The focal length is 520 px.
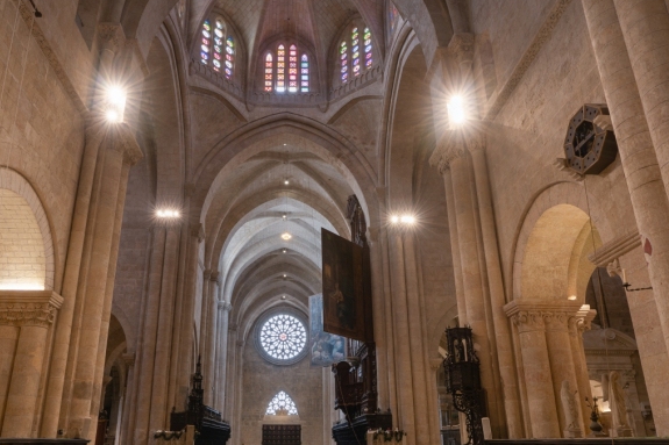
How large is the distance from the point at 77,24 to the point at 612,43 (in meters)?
9.07

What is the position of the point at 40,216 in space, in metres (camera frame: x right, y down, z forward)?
(-4.88, -0.09, 8.42)

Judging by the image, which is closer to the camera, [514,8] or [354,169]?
[514,8]

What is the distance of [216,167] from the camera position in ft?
64.6

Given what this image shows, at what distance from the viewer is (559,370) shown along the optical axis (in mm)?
9311

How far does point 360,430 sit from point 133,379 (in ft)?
28.3

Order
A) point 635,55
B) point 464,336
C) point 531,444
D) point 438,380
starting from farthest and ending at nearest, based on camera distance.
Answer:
point 438,380 → point 464,336 → point 531,444 → point 635,55

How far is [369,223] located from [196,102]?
7.75m

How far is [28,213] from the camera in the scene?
821cm

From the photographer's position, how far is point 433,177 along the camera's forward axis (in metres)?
19.1

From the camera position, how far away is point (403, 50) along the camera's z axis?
1692cm

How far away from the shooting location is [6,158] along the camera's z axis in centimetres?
732

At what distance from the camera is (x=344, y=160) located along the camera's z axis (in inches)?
797

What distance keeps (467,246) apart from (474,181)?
145 cm

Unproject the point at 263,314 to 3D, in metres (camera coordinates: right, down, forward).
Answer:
(-5.61, 7.26, 40.40)

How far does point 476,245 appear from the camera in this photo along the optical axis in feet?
35.2

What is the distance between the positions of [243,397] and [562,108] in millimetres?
33926

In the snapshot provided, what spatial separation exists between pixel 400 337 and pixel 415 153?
6.60 meters

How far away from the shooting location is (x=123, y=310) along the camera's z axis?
16997 mm

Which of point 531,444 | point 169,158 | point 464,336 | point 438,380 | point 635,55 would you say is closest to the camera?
point 635,55

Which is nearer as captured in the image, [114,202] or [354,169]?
[114,202]

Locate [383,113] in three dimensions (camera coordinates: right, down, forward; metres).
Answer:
(1.67, -3.77, 18.73)

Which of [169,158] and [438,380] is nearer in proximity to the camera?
[169,158]
